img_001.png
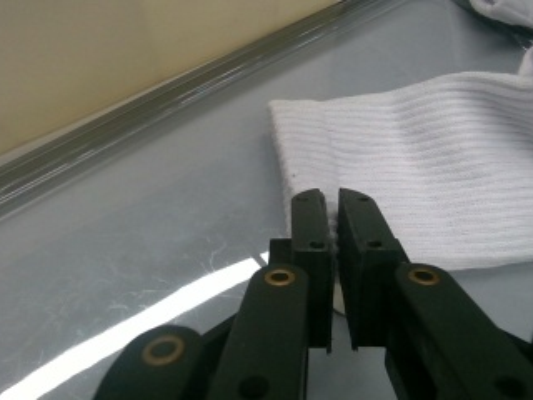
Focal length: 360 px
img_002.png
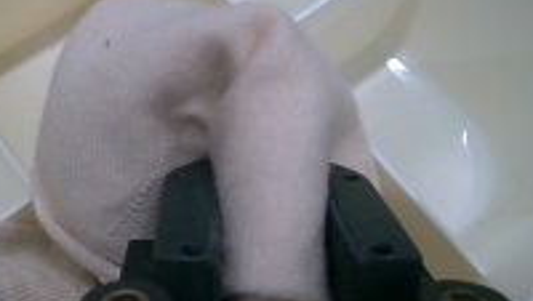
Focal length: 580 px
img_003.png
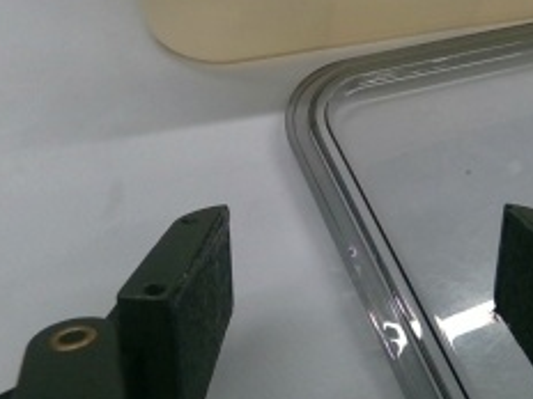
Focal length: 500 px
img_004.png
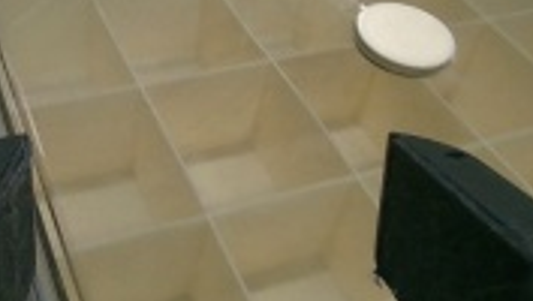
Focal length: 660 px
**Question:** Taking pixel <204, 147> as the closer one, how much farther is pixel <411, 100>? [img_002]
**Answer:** Measured from the camera, pixel <411, 100> sits behind pixel <204, 147> by 88 mm.

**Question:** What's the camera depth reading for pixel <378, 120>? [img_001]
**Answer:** Pixel <378, 120> has a depth from the camera of 119 mm.

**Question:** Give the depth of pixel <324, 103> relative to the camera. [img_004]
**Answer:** Pixel <324, 103> has a depth from the camera of 303 mm.

